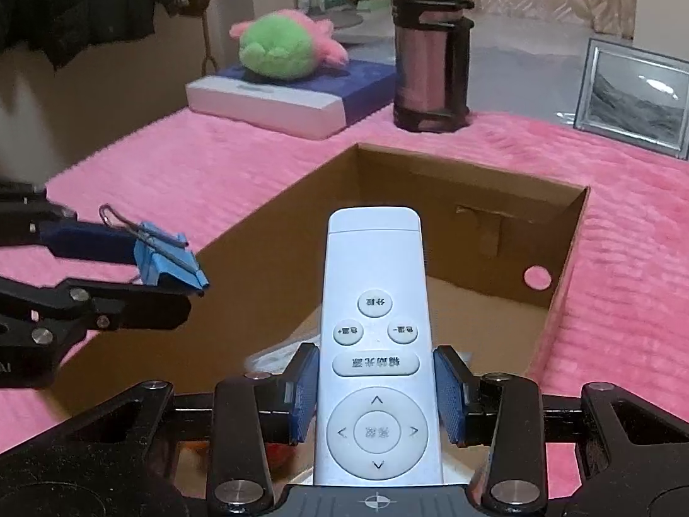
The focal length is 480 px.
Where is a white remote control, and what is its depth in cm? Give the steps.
Pixel: (375, 343)
Edge pixels: (319, 346), (433, 346)
Apparent size = 433 - 319 = 114 px
Physical size ≈ 3.5 cm
Depth = focal length · physical size / apparent size = 480 · 3.5 / 114 = 14.7 cm
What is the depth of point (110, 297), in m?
0.15
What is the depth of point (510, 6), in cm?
187.1
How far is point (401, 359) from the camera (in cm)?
13.7
